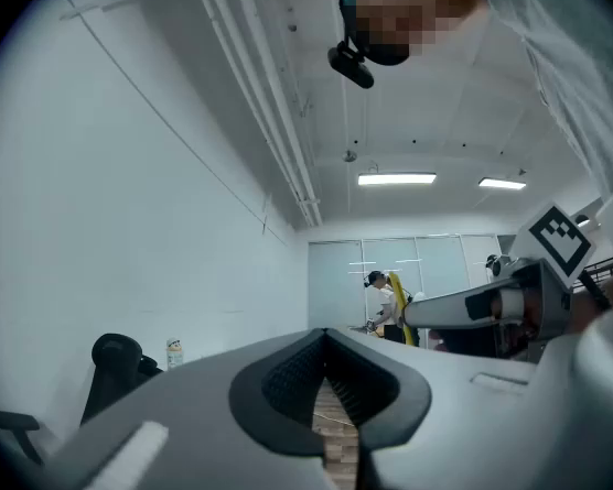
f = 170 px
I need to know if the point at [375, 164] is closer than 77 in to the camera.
no
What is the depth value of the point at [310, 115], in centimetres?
Around 223.5 cm.
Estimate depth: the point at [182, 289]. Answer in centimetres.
It's about 93.4 cm away.
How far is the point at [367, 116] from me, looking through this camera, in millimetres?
Looks like 2102 mm.
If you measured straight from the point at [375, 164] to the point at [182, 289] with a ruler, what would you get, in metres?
roughly 3.023 m
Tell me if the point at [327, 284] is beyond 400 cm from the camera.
no
